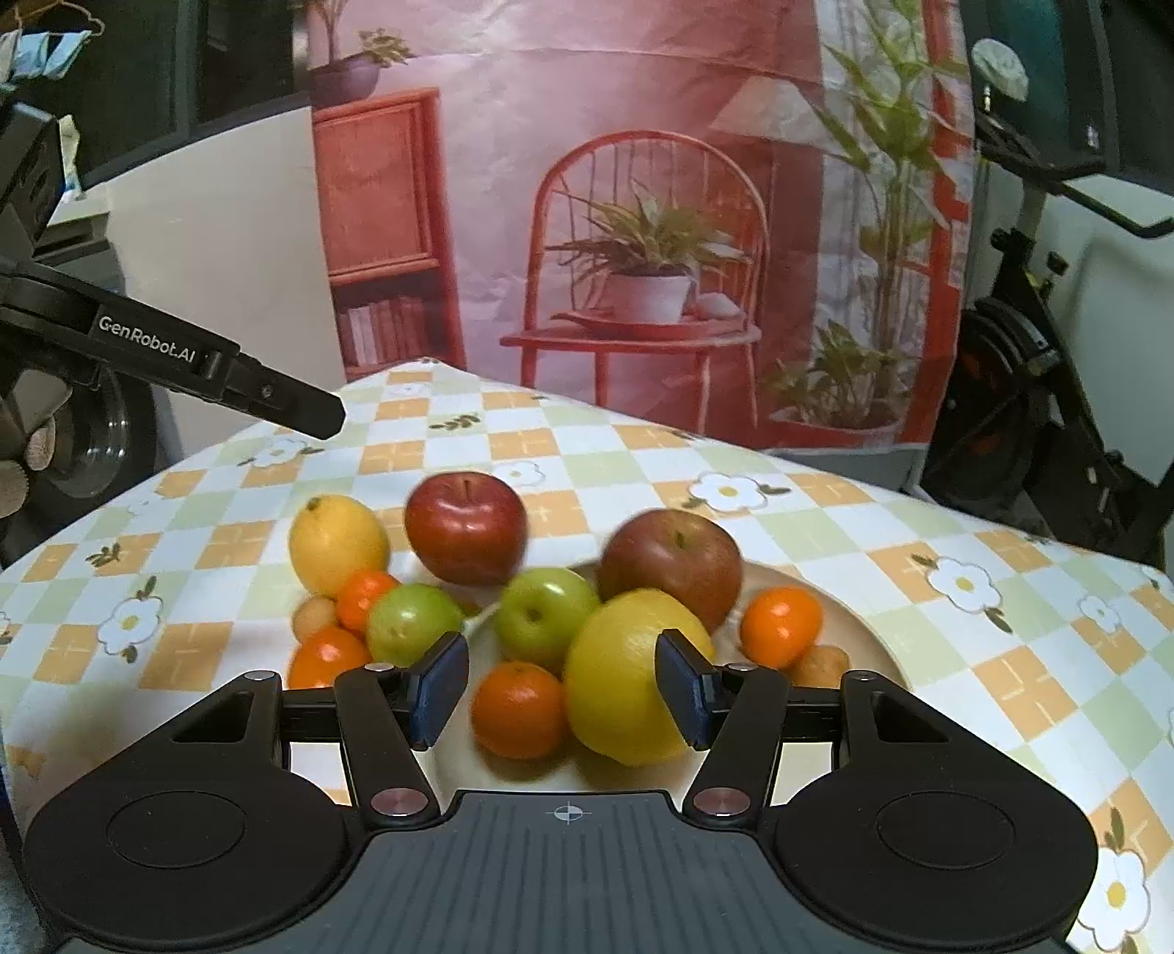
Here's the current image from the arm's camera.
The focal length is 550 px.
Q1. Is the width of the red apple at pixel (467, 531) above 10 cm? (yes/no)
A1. No

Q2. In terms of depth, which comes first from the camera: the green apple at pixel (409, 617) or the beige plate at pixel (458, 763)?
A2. The beige plate is nearer the lens.

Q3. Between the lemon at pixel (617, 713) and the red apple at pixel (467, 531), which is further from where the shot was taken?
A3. The red apple is farther.

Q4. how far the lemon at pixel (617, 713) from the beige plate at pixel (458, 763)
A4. I get 0.066 m.

